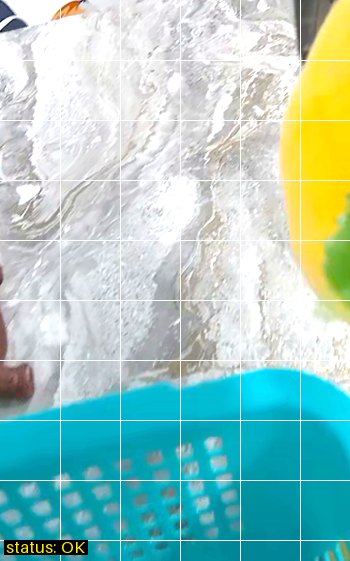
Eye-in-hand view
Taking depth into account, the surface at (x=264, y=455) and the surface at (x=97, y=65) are 43.0 cm apart.
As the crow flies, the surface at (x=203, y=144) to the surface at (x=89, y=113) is 11.8 cm.
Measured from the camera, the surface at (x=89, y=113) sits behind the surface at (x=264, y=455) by 24.5 cm.
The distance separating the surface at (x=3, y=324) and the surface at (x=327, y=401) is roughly 21.0 cm.
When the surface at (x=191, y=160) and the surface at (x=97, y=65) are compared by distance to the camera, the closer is the surface at (x=191, y=160).
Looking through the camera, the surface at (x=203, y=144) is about 40.5 cm away.
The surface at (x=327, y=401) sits 18.1 cm from the camera.
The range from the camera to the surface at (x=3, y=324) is 32.8 cm.
